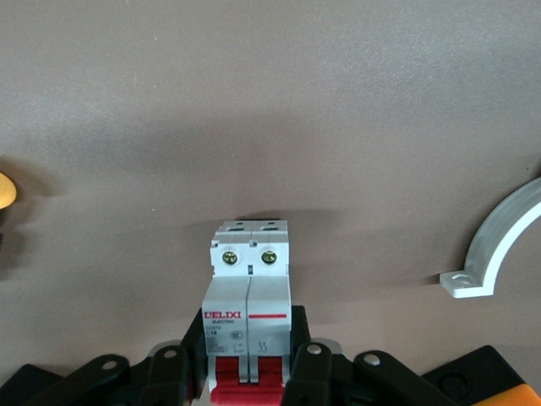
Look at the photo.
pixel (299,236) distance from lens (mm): 198
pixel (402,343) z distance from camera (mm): 218
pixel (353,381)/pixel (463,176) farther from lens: pixel (463,176)
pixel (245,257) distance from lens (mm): 149
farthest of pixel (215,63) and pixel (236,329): pixel (215,63)
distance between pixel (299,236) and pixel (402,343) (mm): 104
